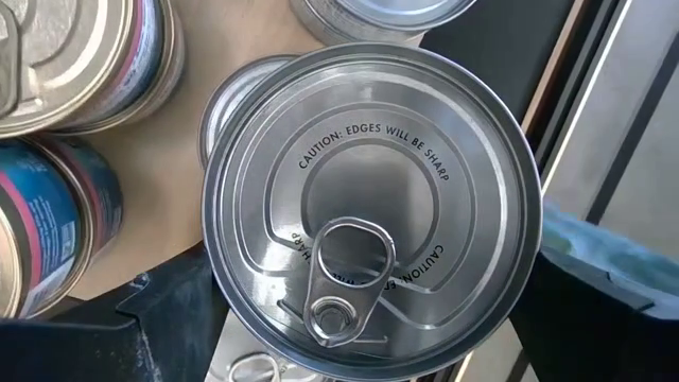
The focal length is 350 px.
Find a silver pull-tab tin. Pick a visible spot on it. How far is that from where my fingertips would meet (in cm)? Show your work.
Where the fingertips would meet: pixel (371, 250), depth ≈ 10.9 cm
Silver pull-tab tin: pixel (341, 302), depth ≈ 8.2 cm
Forward = object depth - fingertip depth = 8.2 - 10.9 = -2.7 cm
Right of the fingertips ≈ -1.0 cm
Down from the fingertips ≈ 0.8 cm
Distance = sqrt(forward^2 + right^2 + down^2) = sqrt((-2.7)^2 + (-1.0)^2 + 0.8^2) = 3.0 cm
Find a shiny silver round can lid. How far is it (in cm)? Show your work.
Location: (371, 176)
Opposite edges: (203, 212), (540, 212)
Size in pixels = 540 - 203 = 337 px
Actual size ≈ 8.2 cm
Depth = focal length * actual size / size in pixels = 350 * 8.2 / 337 = 8.5 cm
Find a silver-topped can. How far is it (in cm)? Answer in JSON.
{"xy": [343, 21], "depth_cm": 15.1}
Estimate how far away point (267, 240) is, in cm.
9.1
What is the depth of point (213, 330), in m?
0.087
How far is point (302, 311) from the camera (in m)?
0.089
